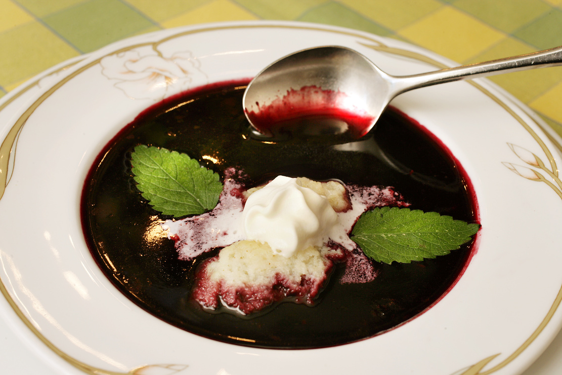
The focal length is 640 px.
Could you tell me how long the crumbly dumpling at (268, 268) is in the real world?
[A] 7 centimetres
[B] 13 centimetres
[A]
Length of the green leaf at (408, 234)?
[A] 4 centimetres
[B] 5 centimetres
[B]
What would you say the width of the dollop of whipped cream is?
[A] 4 centimetres
[B] 8 centimetres
[A]
The dark red soup at (261, 161): how long?
[A] 17 centimetres
[B] 36 centimetres
[A]
